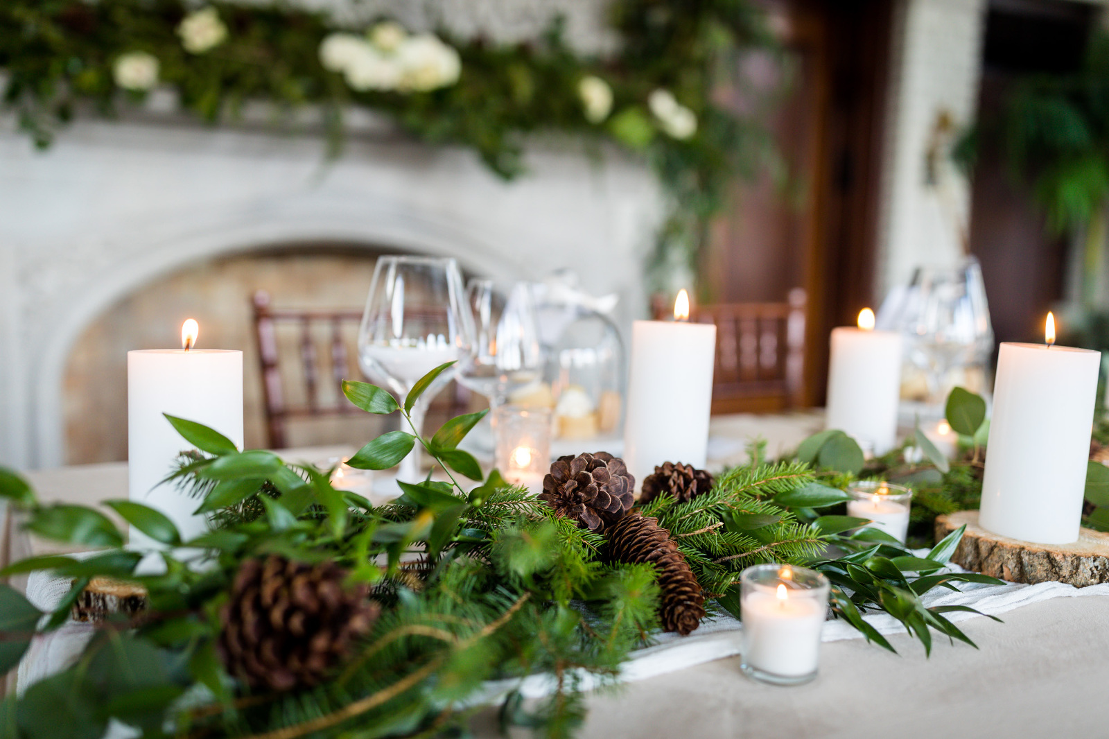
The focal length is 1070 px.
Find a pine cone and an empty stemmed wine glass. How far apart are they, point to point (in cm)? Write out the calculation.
Pine cone: at (291, 622), depth ≈ 50.8 cm
Empty stemmed wine glass: at (414, 332), depth ≈ 97.1 cm
Gap across the image ≈ 15.4 cm
Depth gap = 97.1 − 50.8 = 46.3 cm
Distance = √(gap across the image² + depth gap²) = √(15.4² + 46.3²) = 48.8 cm
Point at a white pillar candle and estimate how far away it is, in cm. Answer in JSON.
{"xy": [1038, 441], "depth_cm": 78.4}
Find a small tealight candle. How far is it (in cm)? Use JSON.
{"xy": [782, 622], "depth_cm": 60.5}
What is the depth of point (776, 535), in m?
0.714
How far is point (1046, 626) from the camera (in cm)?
71.5
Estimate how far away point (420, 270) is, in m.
0.963
